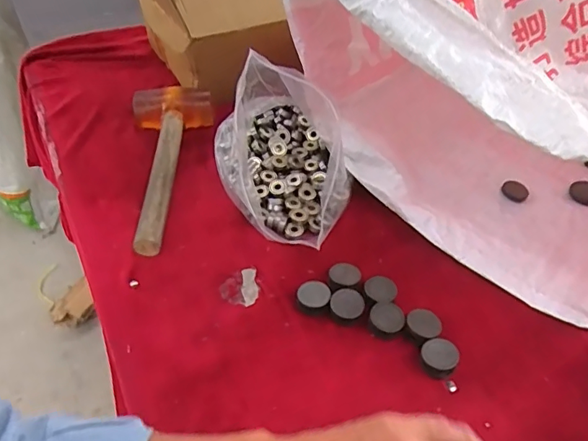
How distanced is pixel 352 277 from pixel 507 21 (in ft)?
1.200

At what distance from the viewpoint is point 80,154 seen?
666 mm

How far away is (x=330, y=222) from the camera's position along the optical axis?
573 mm

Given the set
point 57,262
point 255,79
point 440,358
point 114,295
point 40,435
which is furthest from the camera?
point 57,262

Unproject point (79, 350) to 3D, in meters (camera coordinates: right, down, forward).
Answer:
(-0.547, 0.331, 1.263)

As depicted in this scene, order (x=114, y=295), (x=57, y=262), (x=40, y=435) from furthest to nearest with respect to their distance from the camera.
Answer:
(x=57, y=262) → (x=114, y=295) → (x=40, y=435)

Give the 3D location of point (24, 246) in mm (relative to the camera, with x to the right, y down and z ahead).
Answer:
(-868, 83, 1594)

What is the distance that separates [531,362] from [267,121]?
42.6 centimetres

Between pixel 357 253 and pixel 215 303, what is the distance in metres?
0.163

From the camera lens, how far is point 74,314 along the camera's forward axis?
1285 mm

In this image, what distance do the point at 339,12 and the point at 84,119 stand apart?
388 mm

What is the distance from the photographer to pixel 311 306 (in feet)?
1.593

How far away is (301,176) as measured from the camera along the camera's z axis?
61.8cm

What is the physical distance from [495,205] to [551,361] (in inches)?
8.52

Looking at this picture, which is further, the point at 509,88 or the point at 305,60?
the point at 305,60

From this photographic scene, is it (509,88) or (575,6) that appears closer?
(509,88)

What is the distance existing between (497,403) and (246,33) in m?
0.573

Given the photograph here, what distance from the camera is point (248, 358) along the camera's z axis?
0.456m

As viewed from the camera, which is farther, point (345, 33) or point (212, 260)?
point (345, 33)

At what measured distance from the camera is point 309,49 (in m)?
0.587

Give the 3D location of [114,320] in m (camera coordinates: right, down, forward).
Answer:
(-0.177, 0.099, 0.489)

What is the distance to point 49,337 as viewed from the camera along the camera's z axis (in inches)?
50.67

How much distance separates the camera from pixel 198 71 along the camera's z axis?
74.1cm
